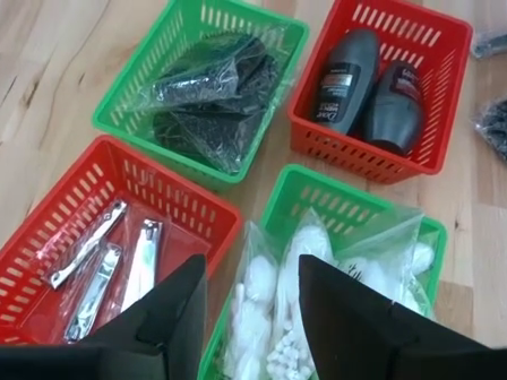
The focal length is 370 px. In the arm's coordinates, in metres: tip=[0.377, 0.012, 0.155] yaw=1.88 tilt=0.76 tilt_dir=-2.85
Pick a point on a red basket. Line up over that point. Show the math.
Red basket: at (423, 37)
Where the gripper would land: (240, 313)
Gap right in the image ≈ 0.166 m
Gap up in the image ≈ 0.236 m
Image right, in the arm's axes = (cos(yaw), sin(yaw)) = (cos(1.88), sin(1.88)) = (-0.304, 0.953)
Image up, in the arm's axes = (-sin(yaw), cos(yaw)) = (-0.953, -0.304)
Move = gap right · image right + gap up · image up = 0.166 · (-0.304, 0.953) + 0.236 · (-0.953, -0.304) = (-0.275, 0.086) m
Target = tip + move = (0.377, 0.012) + (-0.275, 0.086) = (0.102, 0.098) m
Distance to move = √((-0.275)² + 0.086²) = 0.288 m
Lined up before the move (within 0.02 m)? 0.288 ≥ 0.02, so no
